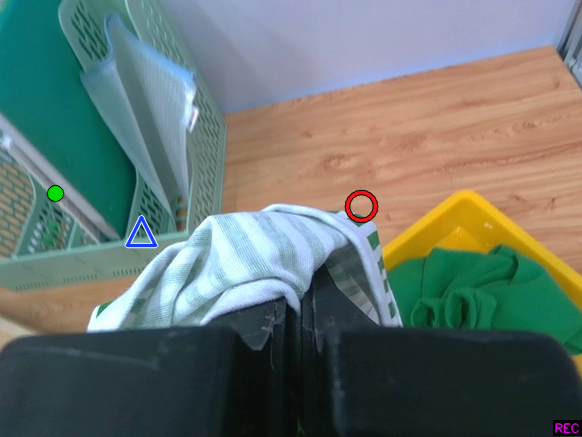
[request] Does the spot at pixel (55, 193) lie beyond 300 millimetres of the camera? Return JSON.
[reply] {"estimate": true}
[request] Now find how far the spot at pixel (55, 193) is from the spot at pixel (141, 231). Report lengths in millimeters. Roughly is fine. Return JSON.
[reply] {"estimate_mm": 121}
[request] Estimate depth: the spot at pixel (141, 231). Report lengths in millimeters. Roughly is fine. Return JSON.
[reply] {"estimate_mm": 506}
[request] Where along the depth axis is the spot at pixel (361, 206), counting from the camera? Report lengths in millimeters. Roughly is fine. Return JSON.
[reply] {"estimate_mm": 529}
